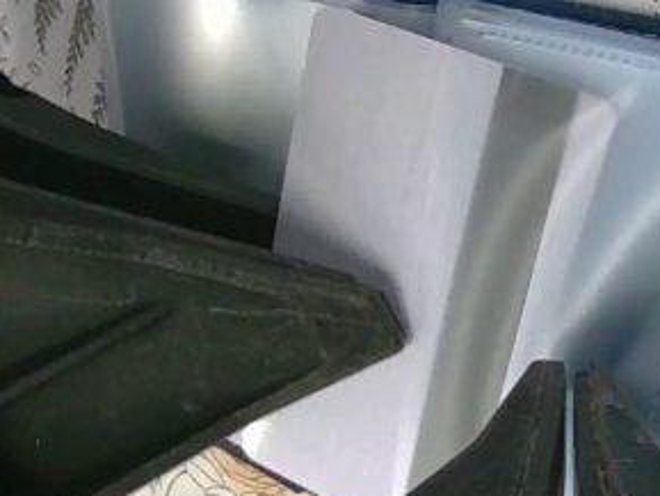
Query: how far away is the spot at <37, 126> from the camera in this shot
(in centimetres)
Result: The spot at <37, 126> sits about 18.7 cm away.
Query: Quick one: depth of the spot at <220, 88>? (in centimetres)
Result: Roughly 19.7 cm from the viewpoint.
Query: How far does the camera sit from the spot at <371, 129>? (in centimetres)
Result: It's 16.2 cm away.
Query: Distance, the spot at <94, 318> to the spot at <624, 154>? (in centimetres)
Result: Close to 8.7 cm.
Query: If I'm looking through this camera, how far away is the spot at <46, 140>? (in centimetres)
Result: I'd say 18.5 cm.
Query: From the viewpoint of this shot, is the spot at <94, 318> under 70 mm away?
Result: No.
